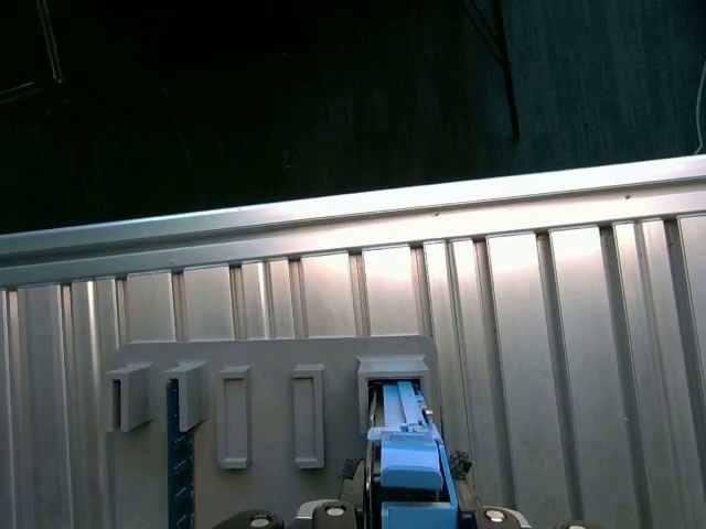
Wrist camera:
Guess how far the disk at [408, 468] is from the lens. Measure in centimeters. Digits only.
11.3
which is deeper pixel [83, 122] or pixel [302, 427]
pixel [83, 122]
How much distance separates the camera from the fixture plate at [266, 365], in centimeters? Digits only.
26.9
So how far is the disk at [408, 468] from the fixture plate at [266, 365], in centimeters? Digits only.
17.1
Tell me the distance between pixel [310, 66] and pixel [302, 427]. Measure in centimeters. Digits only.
101.0
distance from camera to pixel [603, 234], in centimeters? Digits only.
27.4
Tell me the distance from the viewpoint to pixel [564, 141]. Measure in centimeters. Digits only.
103.6
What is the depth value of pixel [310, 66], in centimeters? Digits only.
107.4
